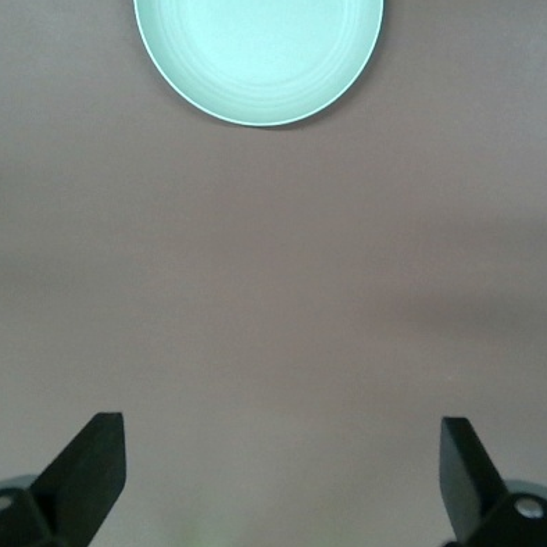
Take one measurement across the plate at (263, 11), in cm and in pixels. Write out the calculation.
Actual size ~ 22.7 cm
Edge pixels: (135, 11), (382, 11)
Size in the image = 382 - 135 = 247 px
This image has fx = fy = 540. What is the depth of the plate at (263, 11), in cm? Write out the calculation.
Depth = focal length * actual size / size in the image = 540 * 22.7 / 247 = 49.6 cm
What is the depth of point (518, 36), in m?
0.510
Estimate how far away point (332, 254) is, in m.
0.563
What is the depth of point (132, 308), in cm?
58.0
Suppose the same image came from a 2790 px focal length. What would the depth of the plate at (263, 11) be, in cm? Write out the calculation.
Depth = focal length * actual size / size in the image = 2790 * 22.7 / 247 = 256.4 cm
